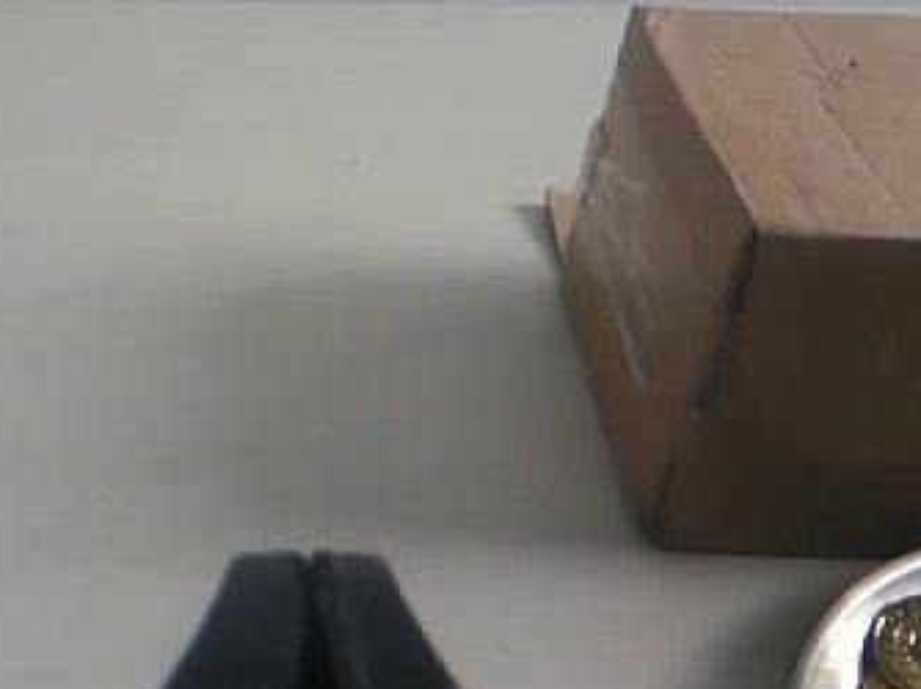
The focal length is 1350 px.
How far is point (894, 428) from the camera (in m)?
0.348
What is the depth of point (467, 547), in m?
0.373
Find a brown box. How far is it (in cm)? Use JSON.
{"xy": [878, 254], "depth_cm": 31.8}
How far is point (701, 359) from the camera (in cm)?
33.9
